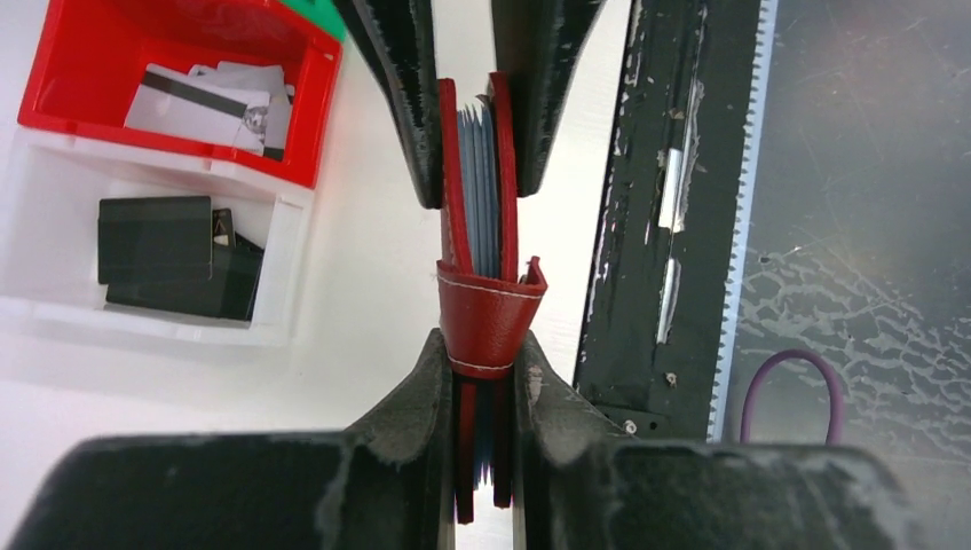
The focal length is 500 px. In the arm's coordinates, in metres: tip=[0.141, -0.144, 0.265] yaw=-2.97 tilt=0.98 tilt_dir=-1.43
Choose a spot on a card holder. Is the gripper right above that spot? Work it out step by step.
Card holder: pixel (486, 315)
Spot straight below the gripper: (486, 338)
Error right in the image ≈ -0.001 m
Error up in the image ≈ 0.006 m
Image right, in the arm's axes = (cos(yaw), sin(yaw)) = (cos(-2.97), sin(-2.97)) = (-0.985, -0.171)
Image up, in the arm's axes = (-sin(yaw), cos(yaw)) = (0.171, -0.985)
Move = error right × image right + error up × image up = -0.001 × (-0.985, -0.171) + 0.006 × (0.171, -0.985) = (0.002, -0.006) m
New position = tip + move = (0.141, -0.144) + (0.002, -0.006) = (0.143, -0.150) m
Length of the move = √(0.002² + (-0.006)²) = 0.006 m
Lined up (within 0.02 m)? 0.006 < 0.02, so yes
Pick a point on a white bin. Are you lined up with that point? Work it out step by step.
White bin: pixel (46, 172)
Spot straight below the gripper: (486, 338)
Error right in the image ≈ -0.297 m
Error up in the image ≈ 0.110 m
Image right, in the arm's axes = (cos(yaw), sin(yaw)) = (cos(-2.97), sin(-2.97)) = (-0.985, -0.171)
Image up, in the arm's axes = (-sin(yaw), cos(yaw)) = (0.171, -0.985)
Move = error right × image right + error up × image up = -0.297 × (-0.985, -0.171) + 0.110 × (0.171, -0.985) = (0.311, -0.058) m
New position = tip + move = (0.141, -0.144) + (0.311, -0.058) = (0.452, -0.202) m
Length of the move = √(0.311² + (-0.058)²) = 0.316 m
Lined up (within 0.02 m)? 0.316 ≥ 0.02, so no
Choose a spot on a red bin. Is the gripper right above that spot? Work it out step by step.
Red bin: pixel (70, 47)
Spot straight below the gripper: (486, 338)
Error right in the image ≈ -0.282 m
Error up in the image ≈ 0.197 m
Image right, in the arm's axes = (cos(yaw), sin(yaw)) = (cos(-2.97), sin(-2.97)) = (-0.985, -0.171)
Image up, in the arm's axes = (-sin(yaw), cos(yaw)) = (0.171, -0.985)
Move = error right × image right + error up × image up = -0.282 × (-0.985, -0.171) + 0.197 × (0.171, -0.985) = (0.311, -0.146) m
New position = tip + move = (0.141, -0.144) + (0.311, -0.146) = (0.452, -0.290) m
Length of the move = √(0.311² + (-0.146)²) = 0.344 m
Lined up (within 0.02 m)? 0.344 ≥ 0.02, so no
